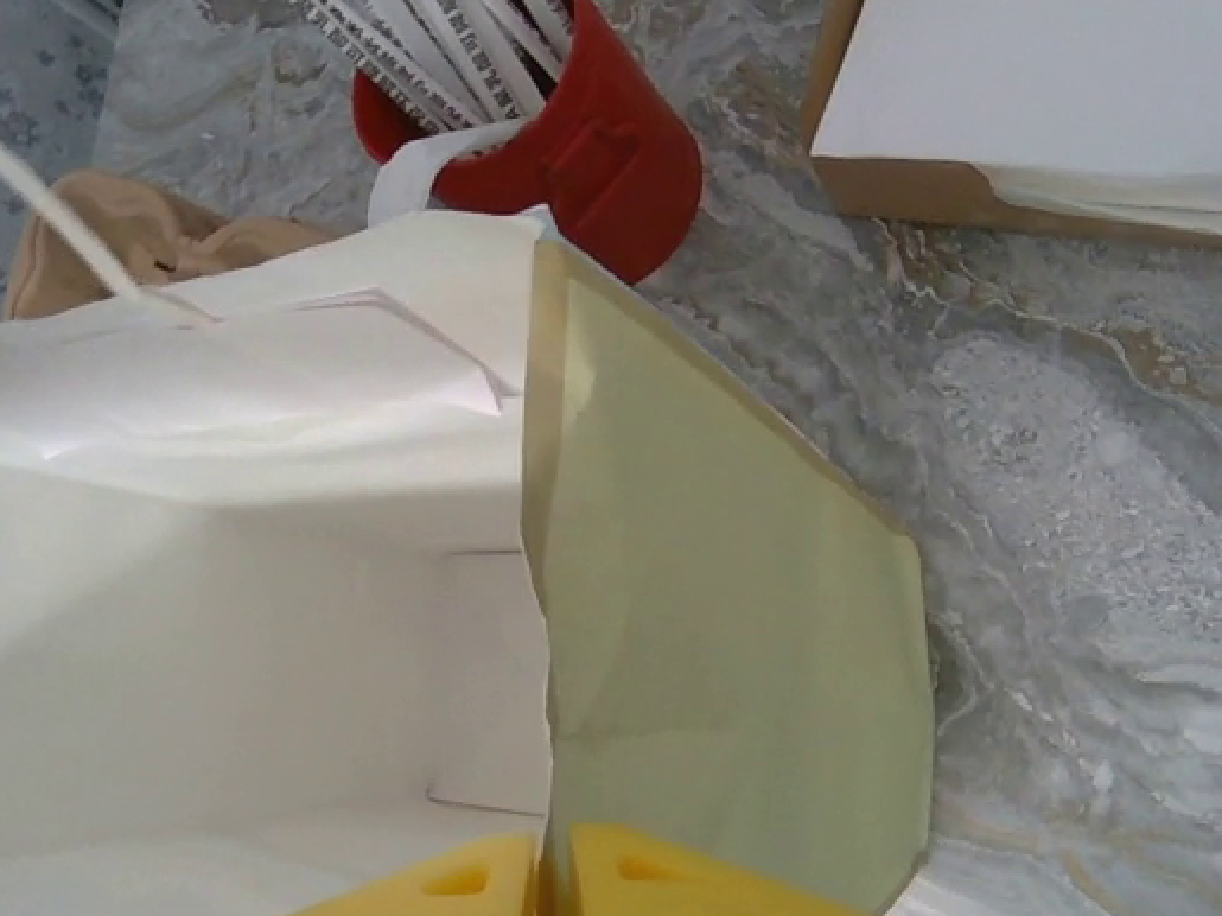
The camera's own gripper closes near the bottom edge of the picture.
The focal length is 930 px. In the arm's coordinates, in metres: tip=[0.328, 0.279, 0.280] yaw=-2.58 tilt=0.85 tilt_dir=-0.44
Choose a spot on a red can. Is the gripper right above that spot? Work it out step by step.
Red can: pixel (611, 157)
Spot straight below the gripper: (957, 779)
Offset right in the image ~ -0.076 m
Offset up in the image ~ 0.217 m
Image right, in the arm's axes = (cos(yaw), sin(yaw)) = (cos(-2.58), sin(-2.58)) = (-0.846, -0.533)
Image up, in the arm's axes = (-sin(yaw), cos(yaw)) = (0.533, -0.846)
Move = offset right * image right + offset up * image up = -0.076 * (-0.846, -0.533) + 0.217 * (0.533, -0.846) = (0.180, -0.143) m
Goal = tip + move = (0.328, 0.279) + (0.180, -0.143) = (0.508, 0.136) m
Distance to move = sqrt(0.180**2 + (-0.143)**2) = 0.230 m
Lined up (within 0.02 m)? 0.230 >= 0.02, so no
